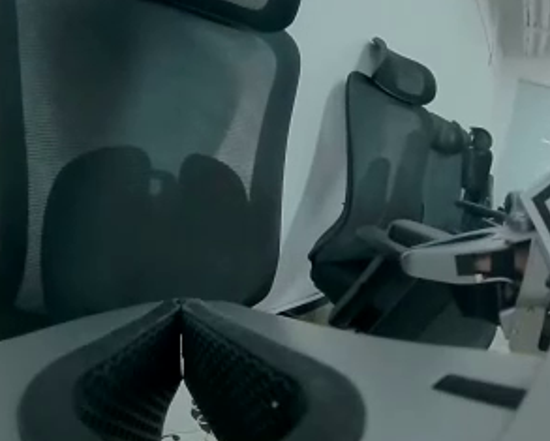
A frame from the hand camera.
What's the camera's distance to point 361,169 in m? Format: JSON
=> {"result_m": 0.861}
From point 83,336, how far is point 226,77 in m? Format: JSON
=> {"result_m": 0.419}
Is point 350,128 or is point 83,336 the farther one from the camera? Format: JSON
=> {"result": "point 350,128"}
